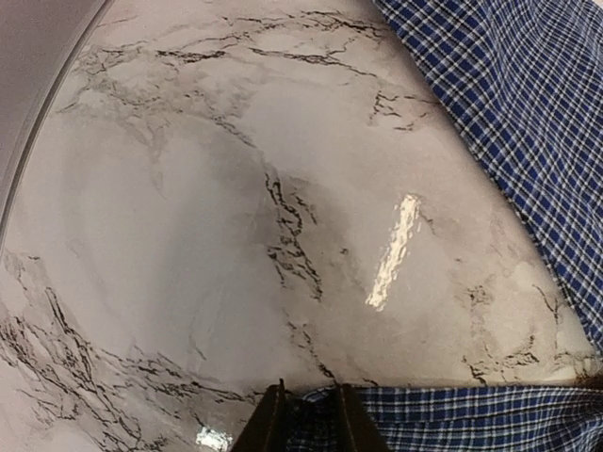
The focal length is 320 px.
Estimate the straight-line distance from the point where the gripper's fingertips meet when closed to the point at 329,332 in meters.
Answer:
0.022

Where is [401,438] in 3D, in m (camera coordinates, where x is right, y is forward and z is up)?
(0.033, 0.091, -0.072)

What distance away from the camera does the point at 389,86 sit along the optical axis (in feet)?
0.337

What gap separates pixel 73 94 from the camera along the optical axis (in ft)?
0.350

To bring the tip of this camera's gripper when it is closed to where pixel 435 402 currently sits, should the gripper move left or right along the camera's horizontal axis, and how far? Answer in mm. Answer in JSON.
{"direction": "right", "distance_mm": 43}

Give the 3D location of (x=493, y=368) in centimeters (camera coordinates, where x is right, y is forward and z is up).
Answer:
(6.7, 9.4, -4.9)

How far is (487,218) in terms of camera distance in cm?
9.8

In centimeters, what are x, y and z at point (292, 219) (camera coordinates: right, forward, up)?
(-0.5, 10.0, 0.4)

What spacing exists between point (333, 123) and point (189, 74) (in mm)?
58

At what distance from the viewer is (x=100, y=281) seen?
100 millimetres

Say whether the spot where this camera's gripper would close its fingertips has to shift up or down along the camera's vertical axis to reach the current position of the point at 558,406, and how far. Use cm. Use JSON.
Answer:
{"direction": "down", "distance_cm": 1.9}

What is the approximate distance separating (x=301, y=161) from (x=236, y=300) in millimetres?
49

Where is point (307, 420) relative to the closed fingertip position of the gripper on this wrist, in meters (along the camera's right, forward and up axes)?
(-0.001, 0.000, -0.009)

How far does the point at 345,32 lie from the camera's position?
0.344 ft

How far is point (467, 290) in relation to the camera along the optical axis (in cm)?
9.7

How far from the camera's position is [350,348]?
97mm

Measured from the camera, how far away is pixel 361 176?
101mm

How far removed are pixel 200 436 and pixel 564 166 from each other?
17.5 cm

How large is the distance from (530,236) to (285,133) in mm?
96

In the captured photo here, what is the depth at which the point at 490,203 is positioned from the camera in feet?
0.324

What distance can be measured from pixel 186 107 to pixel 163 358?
0.090 m
